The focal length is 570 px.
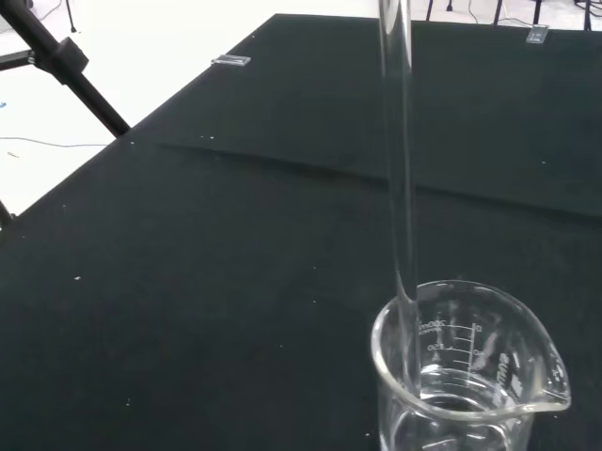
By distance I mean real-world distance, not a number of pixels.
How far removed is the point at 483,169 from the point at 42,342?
1.152ft

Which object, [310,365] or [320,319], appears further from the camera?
[320,319]

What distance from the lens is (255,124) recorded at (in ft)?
1.853

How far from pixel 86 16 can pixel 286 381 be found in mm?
3153

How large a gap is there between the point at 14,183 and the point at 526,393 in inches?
71.52

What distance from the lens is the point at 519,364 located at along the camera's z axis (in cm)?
24.2

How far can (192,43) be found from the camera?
258.3 cm

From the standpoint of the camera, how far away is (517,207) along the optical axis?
429mm

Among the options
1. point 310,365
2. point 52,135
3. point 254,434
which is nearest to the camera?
point 254,434

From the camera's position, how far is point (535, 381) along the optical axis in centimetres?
22.6

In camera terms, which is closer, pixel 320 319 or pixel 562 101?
pixel 320 319

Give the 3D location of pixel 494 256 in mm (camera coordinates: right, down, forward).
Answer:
(130, 21, 394)

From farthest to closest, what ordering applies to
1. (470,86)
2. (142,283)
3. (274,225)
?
1. (470,86)
2. (274,225)
3. (142,283)

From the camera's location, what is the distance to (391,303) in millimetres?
243

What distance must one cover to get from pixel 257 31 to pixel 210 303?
47.0cm

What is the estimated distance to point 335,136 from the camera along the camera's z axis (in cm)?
53.3

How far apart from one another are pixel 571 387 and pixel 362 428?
0.115 meters

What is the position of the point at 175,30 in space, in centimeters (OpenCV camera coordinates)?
(-60.4, -92.5, 272.5)

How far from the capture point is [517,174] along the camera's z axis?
1.509 ft

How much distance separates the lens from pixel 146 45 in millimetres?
2629

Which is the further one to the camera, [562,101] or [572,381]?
[562,101]

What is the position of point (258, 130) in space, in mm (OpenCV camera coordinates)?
(-44, -93, 556)

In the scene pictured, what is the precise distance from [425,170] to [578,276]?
15.1cm
